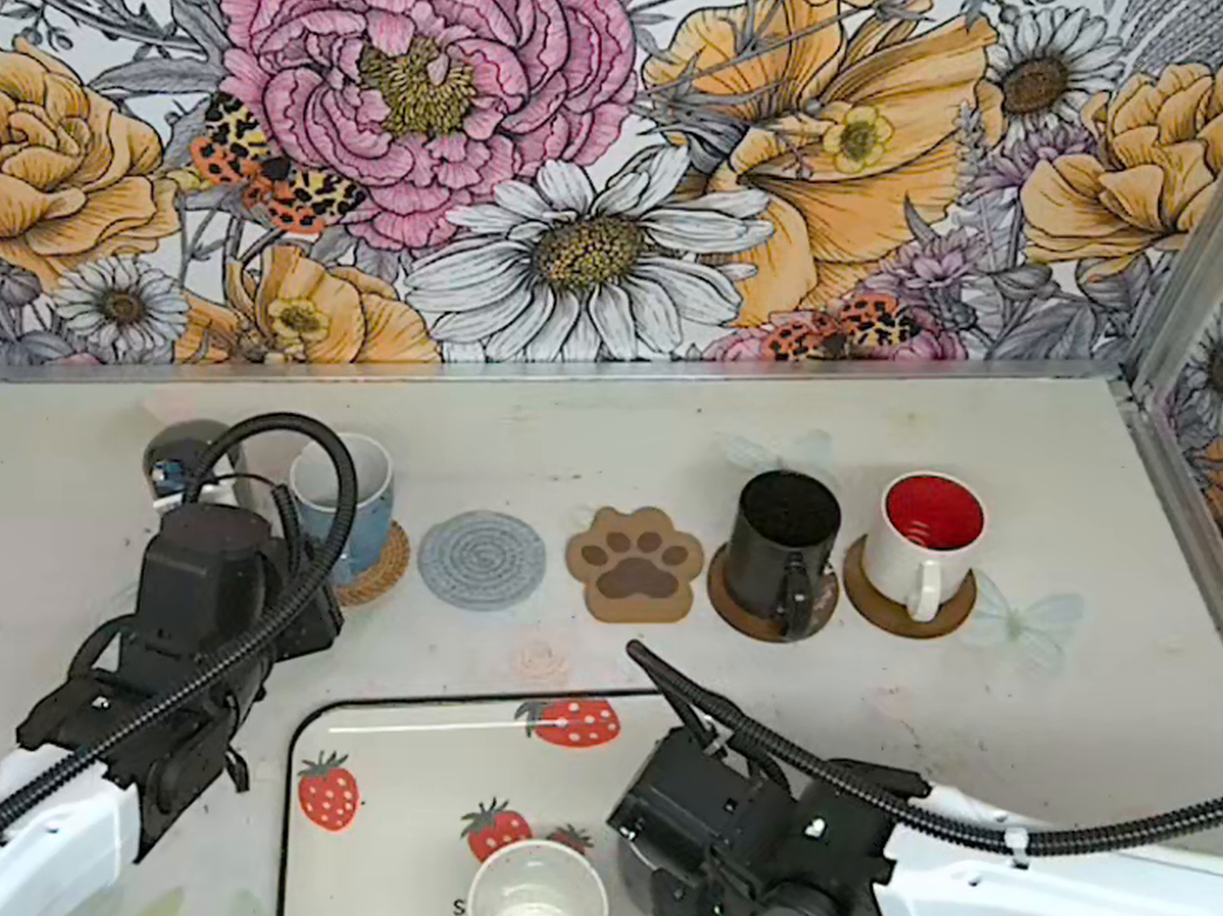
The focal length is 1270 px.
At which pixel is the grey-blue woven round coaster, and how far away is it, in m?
(474, 560), 1.094 m
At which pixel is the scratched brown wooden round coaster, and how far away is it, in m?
(720, 572), 1.075 m
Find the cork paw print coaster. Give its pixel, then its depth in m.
(633, 567), 1.098 m
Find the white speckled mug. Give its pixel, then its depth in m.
(540, 911), 0.879 m
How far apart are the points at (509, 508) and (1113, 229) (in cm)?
61.6
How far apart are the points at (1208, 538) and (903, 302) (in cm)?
35.7
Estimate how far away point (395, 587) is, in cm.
107.9
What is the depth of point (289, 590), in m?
0.758
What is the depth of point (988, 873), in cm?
53.8
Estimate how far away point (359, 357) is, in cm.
128.8
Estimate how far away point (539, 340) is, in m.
1.271
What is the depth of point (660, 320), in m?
1.247
